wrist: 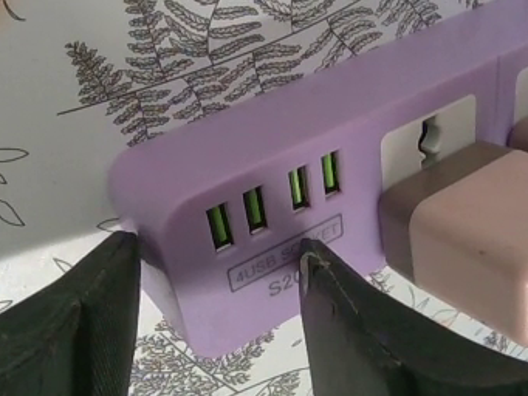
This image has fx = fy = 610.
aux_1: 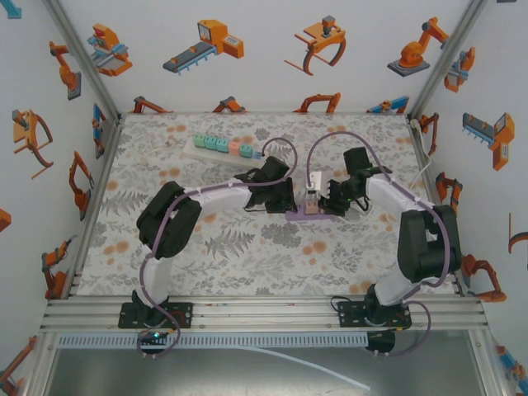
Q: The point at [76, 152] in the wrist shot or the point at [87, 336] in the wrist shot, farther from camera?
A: the point at [76, 152] in the wrist shot
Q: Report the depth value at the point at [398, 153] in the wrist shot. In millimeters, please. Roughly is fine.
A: 156 mm
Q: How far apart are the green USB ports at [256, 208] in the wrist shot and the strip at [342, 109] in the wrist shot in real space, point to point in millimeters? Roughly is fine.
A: 33 mm
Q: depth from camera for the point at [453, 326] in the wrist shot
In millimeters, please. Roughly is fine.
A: 267 mm
